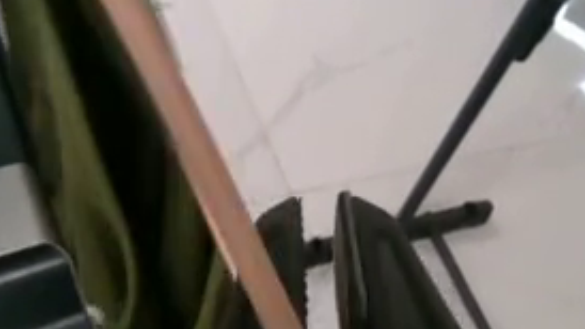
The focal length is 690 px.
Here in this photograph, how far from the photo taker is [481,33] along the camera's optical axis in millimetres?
1616

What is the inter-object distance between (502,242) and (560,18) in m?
0.662

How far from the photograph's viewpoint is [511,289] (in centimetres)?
124.6

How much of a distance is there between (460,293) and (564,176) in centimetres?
38.9

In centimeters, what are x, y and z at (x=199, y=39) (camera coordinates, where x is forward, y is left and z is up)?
(142.5, 18.9, 25.0)

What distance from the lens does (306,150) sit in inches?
52.17

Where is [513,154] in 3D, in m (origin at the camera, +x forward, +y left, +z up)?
(1.432, -0.449, 0.017)

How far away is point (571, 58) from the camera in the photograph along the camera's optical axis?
162.8cm

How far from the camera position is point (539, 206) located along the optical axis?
1367 mm

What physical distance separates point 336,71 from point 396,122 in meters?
0.165

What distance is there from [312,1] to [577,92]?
61.7 centimetres

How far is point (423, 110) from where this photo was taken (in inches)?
56.93

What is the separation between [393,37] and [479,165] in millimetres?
349

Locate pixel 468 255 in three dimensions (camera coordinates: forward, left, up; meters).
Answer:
(1.269, -0.322, -0.167)

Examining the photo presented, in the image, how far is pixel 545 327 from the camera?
1212 mm

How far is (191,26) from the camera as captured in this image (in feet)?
4.718

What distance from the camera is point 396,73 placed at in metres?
1.490
